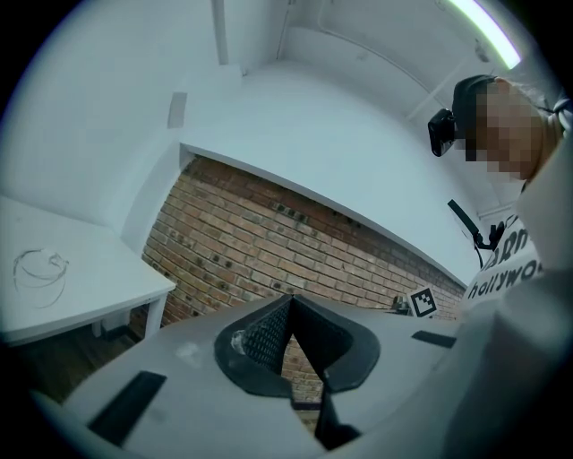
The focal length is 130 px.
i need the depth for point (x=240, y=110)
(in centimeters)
It's roughly 72.1 centimeters from the lens.
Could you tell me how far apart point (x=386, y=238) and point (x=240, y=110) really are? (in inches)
approx 54.1 inches
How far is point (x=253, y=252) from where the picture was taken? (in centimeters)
Close to 72.4 centimeters.
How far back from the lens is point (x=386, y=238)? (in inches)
Around 34.1 inches.
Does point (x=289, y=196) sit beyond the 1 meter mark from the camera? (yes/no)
no
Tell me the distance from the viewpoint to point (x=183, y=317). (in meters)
0.587 meters or so.
